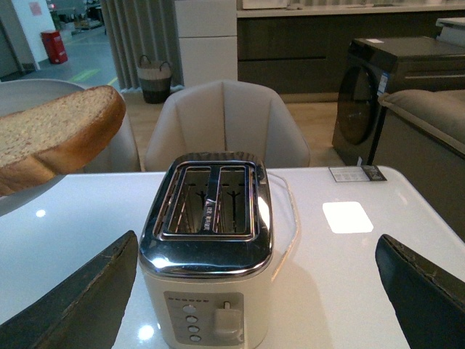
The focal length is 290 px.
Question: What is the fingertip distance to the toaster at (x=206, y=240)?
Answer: 0.22 meters

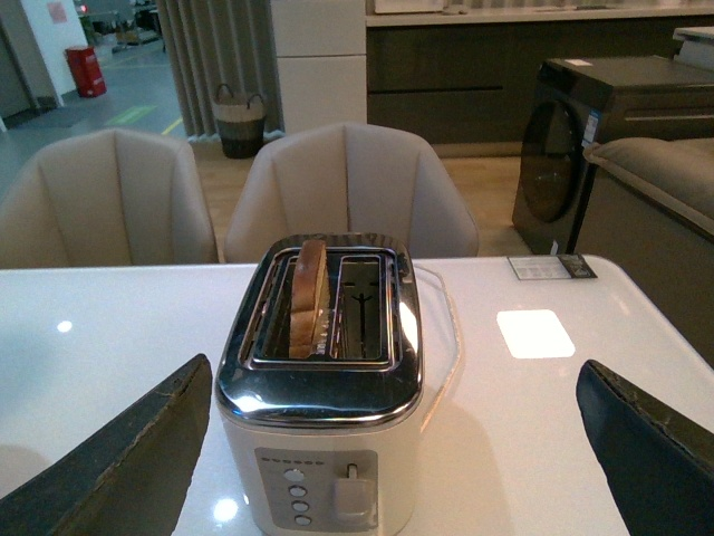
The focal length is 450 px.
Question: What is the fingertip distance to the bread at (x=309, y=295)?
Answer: 0.25 meters

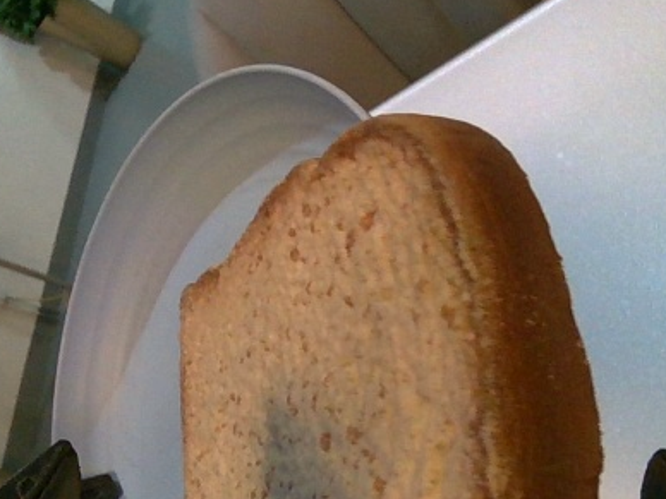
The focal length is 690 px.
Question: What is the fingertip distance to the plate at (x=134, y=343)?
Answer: 0.20 meters

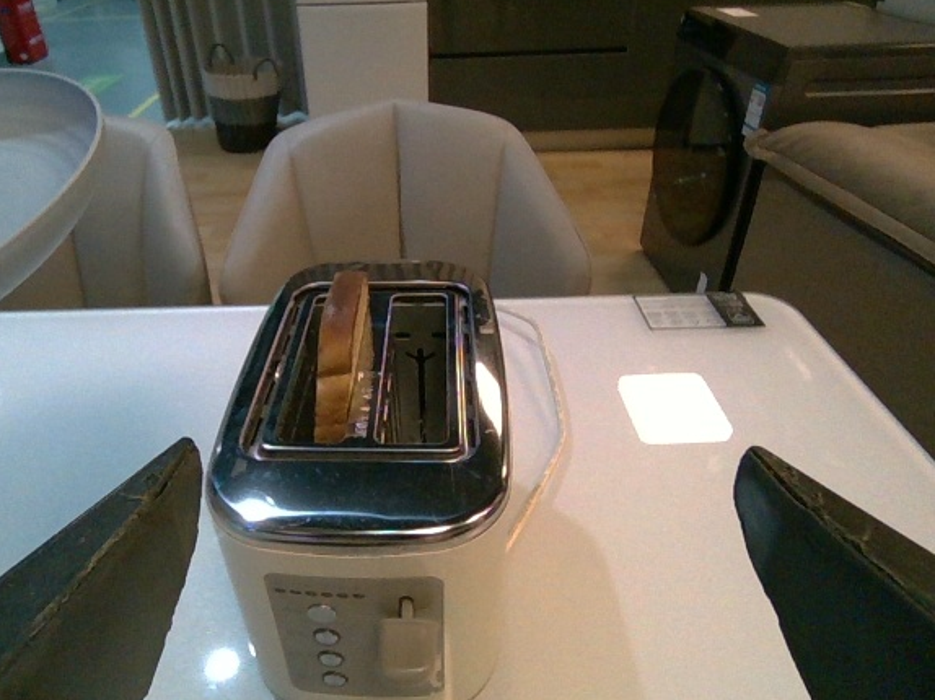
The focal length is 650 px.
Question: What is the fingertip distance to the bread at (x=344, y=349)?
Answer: 0.25 meters

